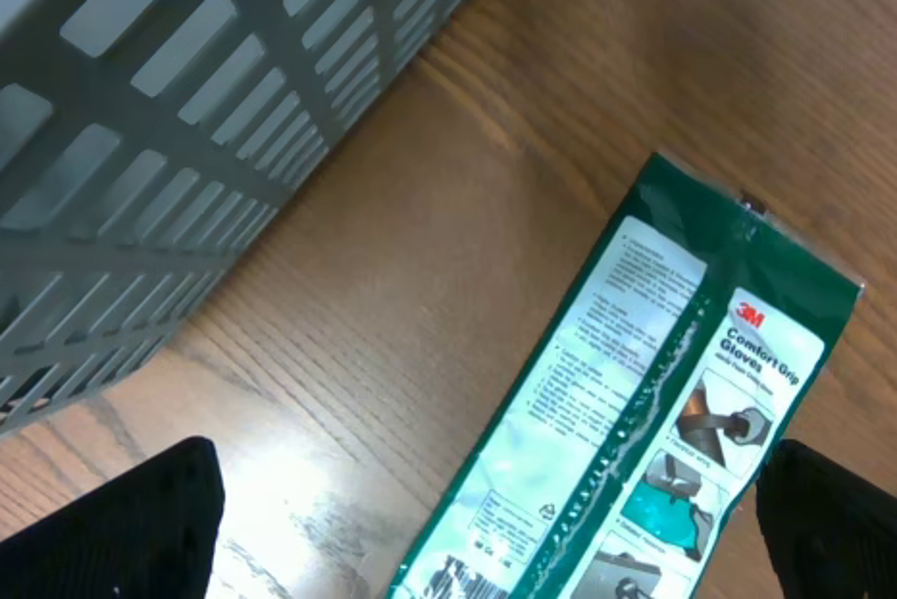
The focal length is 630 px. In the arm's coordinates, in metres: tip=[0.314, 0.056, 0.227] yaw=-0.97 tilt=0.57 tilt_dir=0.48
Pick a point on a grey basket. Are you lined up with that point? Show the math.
Grey basket: pixel (85, 166)
Going straight down, the gripper lands at: (447, 367)
Offset right in the picture ≈ -0.080 m
Offset up in the picture ≈ 0.053 m
Picture right, in the arm's axes = (cos(yaw), sin(yaw)) = (cos(-0.97), sin(-0.97)) = (0.565, -0.825)
Picture up, in the arm's axes = (-sin(yaw), cos(yaw)) = (0.825, 0.565)
Move = offset right × picture right + offset up × picture up = -0.080 × (0.565, -0.825) + 0.053 × (0.825, 0.565) = (-0.001, 0.096) m
Target = tip + move = (0.314, 0.056) + (-0.001, 0.096) = (0.313, 0.152) m
Length of the move = √((-0.001)² + 0.096²) = 0.096 m
Lined up (within 0.02 m)? 0.096 ≥ 0.02, so no
